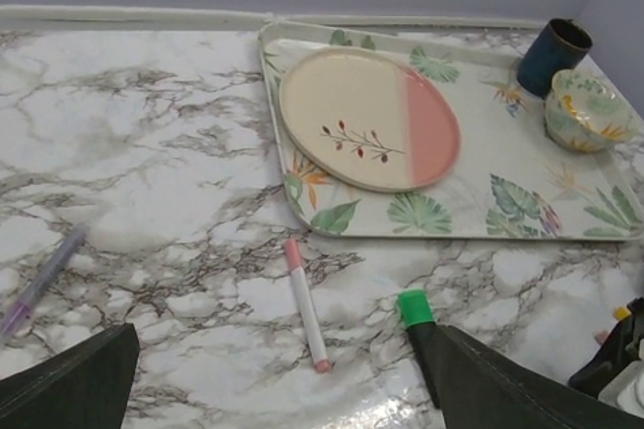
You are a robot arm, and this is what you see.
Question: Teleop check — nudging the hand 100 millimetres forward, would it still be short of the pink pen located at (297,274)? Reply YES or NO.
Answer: YES

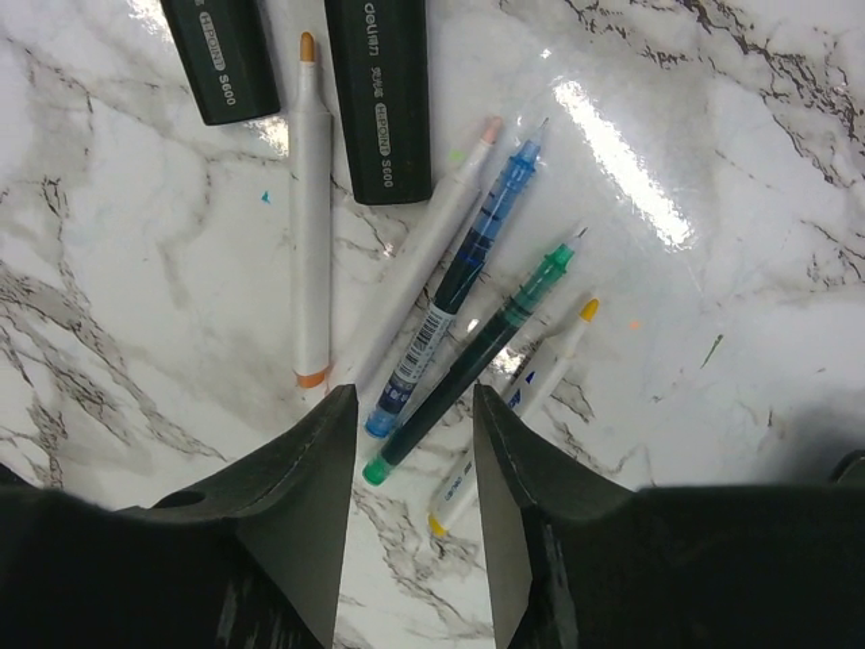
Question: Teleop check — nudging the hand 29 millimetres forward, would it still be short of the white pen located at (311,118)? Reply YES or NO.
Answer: YES

